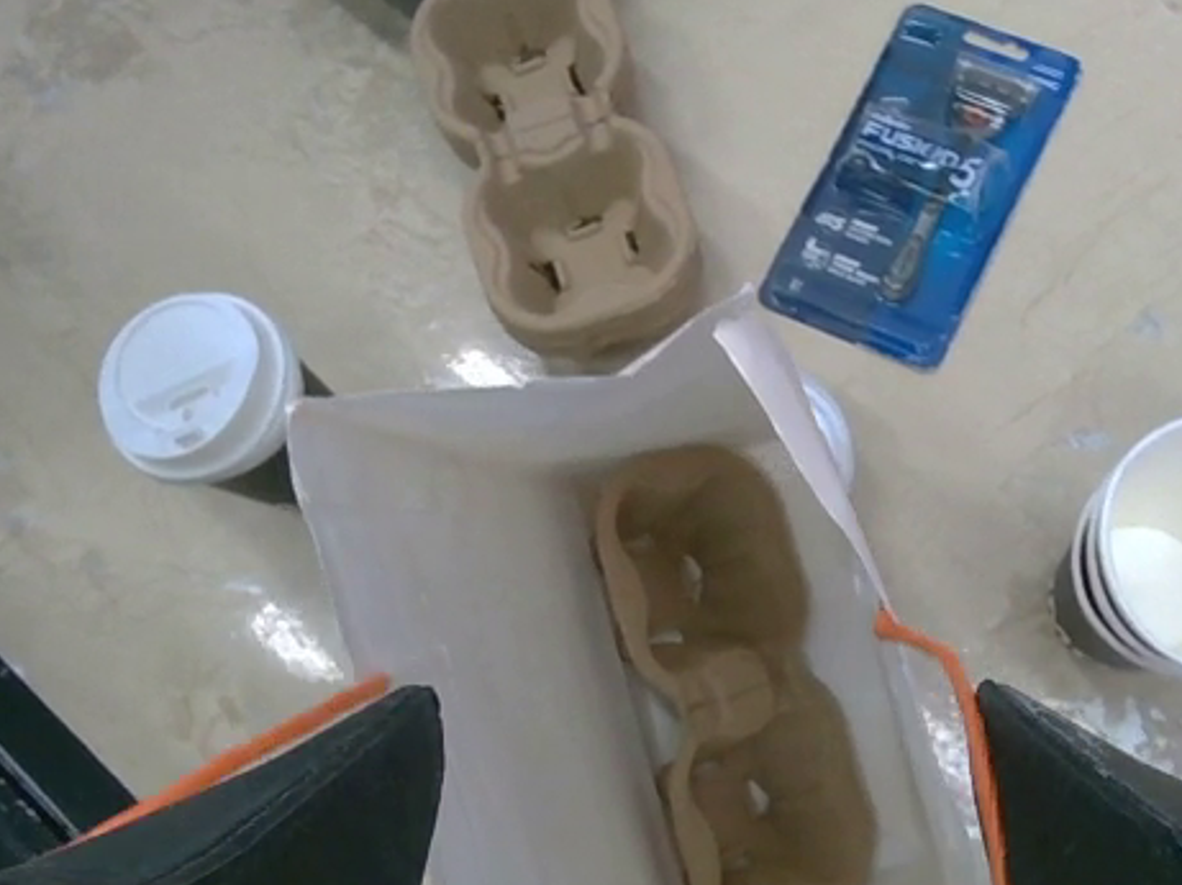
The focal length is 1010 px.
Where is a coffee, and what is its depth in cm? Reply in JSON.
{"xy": [193, 391], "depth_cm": 43.1}
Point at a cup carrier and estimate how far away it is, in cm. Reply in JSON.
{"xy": [732, 727], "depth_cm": 42.5}
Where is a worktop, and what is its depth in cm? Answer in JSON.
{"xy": [106, 109], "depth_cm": 61.2}
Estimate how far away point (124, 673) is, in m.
0.540
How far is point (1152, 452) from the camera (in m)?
0.367
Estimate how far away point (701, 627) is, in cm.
44.2
